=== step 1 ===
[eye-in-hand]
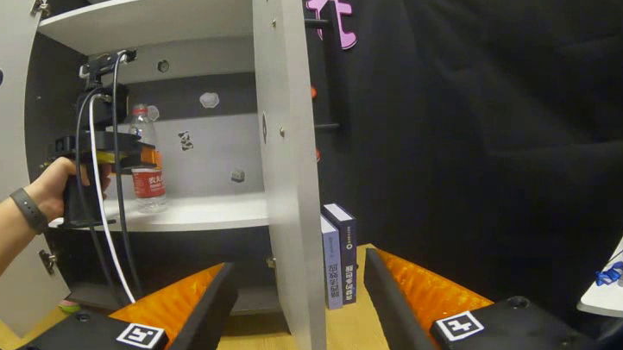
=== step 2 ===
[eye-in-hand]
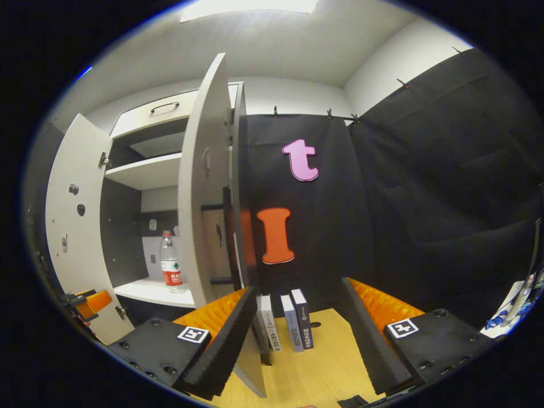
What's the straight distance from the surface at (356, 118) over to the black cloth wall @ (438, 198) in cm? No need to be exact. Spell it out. Seventy-nine centimetres.
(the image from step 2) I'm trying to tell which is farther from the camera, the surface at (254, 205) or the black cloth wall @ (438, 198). The surface at (254, 205).
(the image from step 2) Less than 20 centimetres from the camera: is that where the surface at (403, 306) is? Yes.
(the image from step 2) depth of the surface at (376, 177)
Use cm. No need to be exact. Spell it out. Eighty-three centimetres.
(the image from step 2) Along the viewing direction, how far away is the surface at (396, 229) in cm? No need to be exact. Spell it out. Sixty-nine centimetres.
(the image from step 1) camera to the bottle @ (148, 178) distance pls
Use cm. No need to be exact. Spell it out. Forty-seven centimetres.
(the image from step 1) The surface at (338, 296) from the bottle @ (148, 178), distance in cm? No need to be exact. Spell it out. Fifty-six centimetres.
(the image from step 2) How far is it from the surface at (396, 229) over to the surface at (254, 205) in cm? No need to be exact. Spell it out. Seventy-one centimetres.
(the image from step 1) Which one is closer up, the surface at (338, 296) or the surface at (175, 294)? The surface at (175, 294).
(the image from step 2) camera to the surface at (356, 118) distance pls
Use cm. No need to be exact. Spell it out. Ninety-six centimetres.
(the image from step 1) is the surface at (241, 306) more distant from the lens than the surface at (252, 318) No.
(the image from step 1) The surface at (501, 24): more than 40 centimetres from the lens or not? Yes.
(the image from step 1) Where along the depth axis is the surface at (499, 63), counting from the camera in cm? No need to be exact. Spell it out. Sixty-five centimetres.
